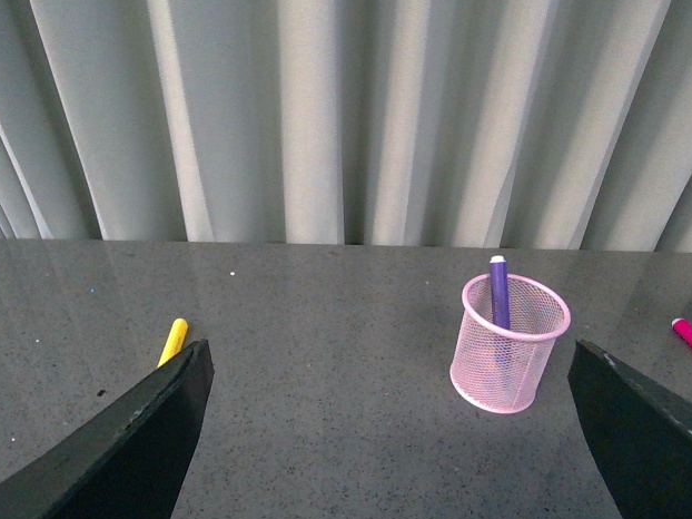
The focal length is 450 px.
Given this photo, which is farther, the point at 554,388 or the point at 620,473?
the point at 554,388

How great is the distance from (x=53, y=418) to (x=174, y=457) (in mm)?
380

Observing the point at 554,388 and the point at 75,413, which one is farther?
the point at 554,388

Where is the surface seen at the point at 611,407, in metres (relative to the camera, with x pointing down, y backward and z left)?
(0.029, -0.085, -0.052)

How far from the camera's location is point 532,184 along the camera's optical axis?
0.662 metres

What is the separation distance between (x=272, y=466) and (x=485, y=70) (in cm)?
50.7

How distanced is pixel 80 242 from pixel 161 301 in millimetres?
218

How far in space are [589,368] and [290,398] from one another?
0.346m

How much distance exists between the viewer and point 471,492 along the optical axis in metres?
0.332

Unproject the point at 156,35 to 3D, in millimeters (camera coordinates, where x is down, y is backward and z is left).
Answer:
(-259, -512, 219)

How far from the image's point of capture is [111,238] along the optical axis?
2.148ft

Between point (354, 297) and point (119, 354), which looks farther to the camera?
point (354, 297)

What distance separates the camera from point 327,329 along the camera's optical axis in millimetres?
494

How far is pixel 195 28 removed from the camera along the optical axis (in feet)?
1.645

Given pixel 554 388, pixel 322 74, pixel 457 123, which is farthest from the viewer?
pixel 457 123

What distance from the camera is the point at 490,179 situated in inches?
23.96

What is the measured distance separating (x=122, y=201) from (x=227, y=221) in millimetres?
147

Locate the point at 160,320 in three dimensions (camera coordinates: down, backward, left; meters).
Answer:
(0.068, -0.498, 0.209)

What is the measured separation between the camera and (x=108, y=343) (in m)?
0.461

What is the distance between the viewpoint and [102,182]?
1.960 feet

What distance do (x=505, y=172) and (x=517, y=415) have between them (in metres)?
0.328

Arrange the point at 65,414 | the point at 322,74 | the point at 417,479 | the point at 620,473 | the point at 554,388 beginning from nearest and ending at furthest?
the point at 620,473, the point at 417,479, the point at 65,414, the point at 554,388, the point at 322,74

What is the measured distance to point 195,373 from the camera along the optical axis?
0.298ft
